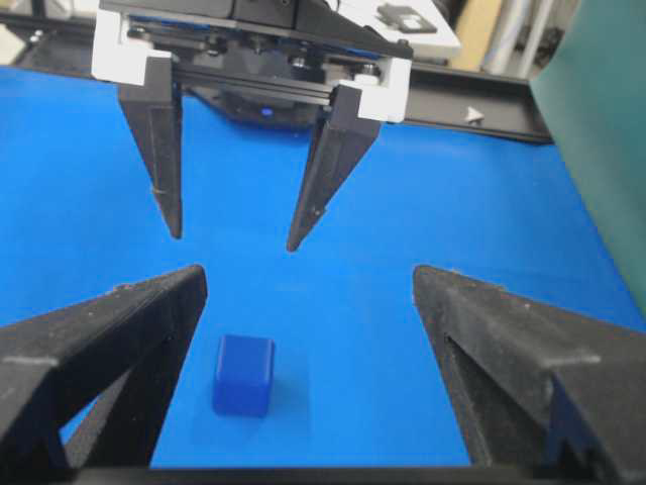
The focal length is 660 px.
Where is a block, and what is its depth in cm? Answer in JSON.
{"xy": [243, 375], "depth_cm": 42.6}
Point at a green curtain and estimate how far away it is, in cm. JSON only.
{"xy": [606, 141], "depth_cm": 74.4}
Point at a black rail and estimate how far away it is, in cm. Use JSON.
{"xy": [495, 96], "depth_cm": 92.9}
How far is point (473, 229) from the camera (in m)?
0.671
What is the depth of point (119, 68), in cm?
24.5
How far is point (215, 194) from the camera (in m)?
0.644
